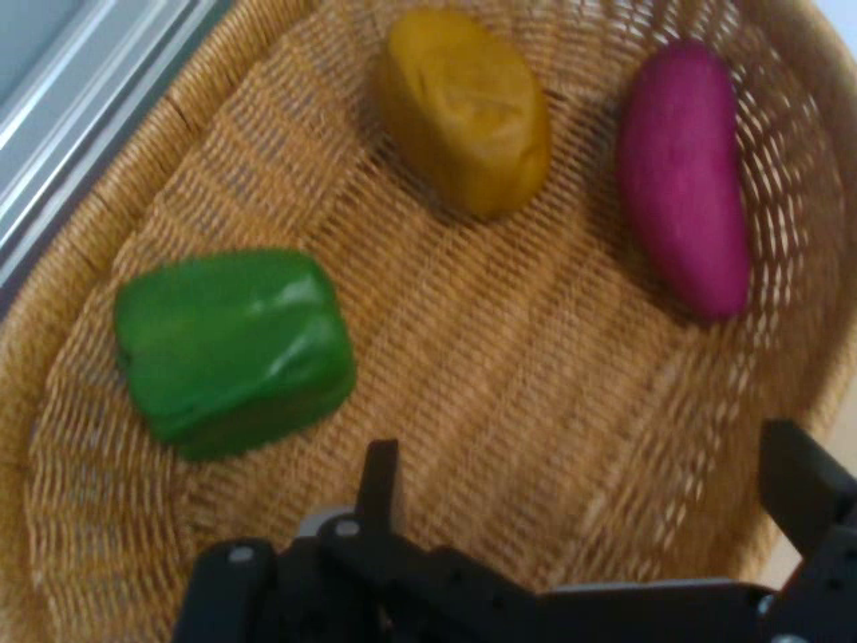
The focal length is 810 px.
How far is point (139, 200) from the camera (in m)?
0.317
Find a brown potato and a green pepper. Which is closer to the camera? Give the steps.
Brown potato: at (466, 110), depth ≈ 31.3 cm
Green pepper: at (235, 350), depth ≈ 28.4 cm
Compare the depths: 28.4 < 31.3
Closer: green pepper
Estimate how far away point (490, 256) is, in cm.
35.1
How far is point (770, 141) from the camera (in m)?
0.317
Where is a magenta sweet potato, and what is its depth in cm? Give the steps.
Pixel: (683, 176)
Opposite edges: (667, 44), (692, 311)
Span in the image = sqrt((692 - 667)^2 + (311 - 44)^2) = 268 px
Real span ≈ 11.1 cm
Depth = focal length * real span / span in the image = 810 * 11.1 / 268 = 33.5 cm
